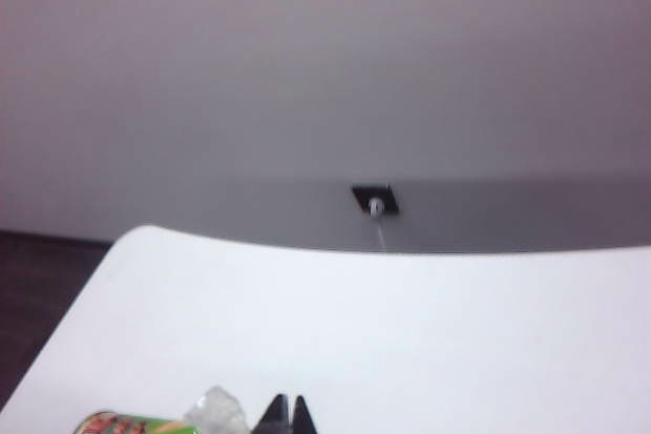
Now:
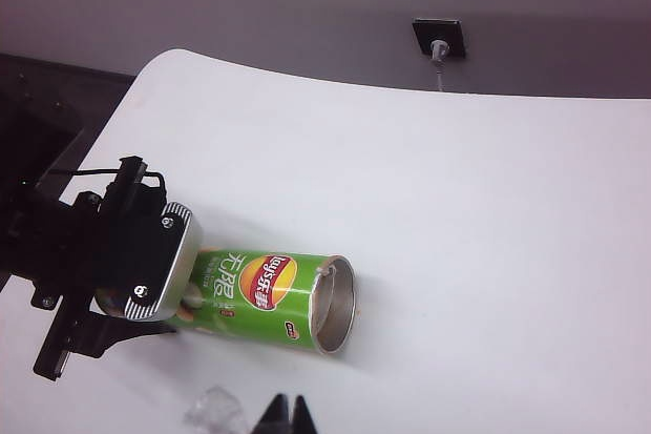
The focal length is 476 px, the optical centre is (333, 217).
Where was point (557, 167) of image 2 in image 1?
[478, 312]
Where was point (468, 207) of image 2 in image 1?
[413, 352]
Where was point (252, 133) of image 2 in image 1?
[218, 300]
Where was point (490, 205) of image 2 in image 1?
[430, 349]
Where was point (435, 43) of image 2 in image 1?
[372, 202]
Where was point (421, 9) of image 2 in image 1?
[356, 177]
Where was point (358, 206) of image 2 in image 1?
[318, 360]
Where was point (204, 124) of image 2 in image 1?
[172, 294]
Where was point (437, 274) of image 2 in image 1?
[394, 418]
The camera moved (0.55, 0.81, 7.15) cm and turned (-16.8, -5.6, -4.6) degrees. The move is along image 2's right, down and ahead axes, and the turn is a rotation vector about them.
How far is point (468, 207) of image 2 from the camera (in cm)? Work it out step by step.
Match in image 1: (413, 352)
Lens distortion: small
Corrected for the turn = (413, 352) rotated by (16.8, 5.6, 4.6) degrees = (452, 218)
Disparity in x = 452 - 468 = -16 px
Pixels from centre = 452 - 333 = 119 px
Depth = (focal length × move right - pixels from centre × move ahead) / disparity = (476 × 0.55 - 119 × 7.15) / (-16) = (261.8 - 850.85) / (-16) = -589.05 / (-16) = 36.8 cm
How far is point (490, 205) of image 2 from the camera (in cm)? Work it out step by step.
Match in image 1: (430, 349)
Lens distortion: small
Corrected for the turn = (430, 349) rotated by (16.8, 5.6, 4.6) degrees = (470, 217)
Disparity in x = 470 - 490 = -20 px
Pixels from centre = 470 - 333 = 137 px
Depth = (focal length × move right - pixels from centre × move ahead) / disparity = (476 × 0.55 - 137 × 7.15) / (-20) = (261.8 - 979.55) / (-20) = -717.75 / (-20) = 35.9 cm
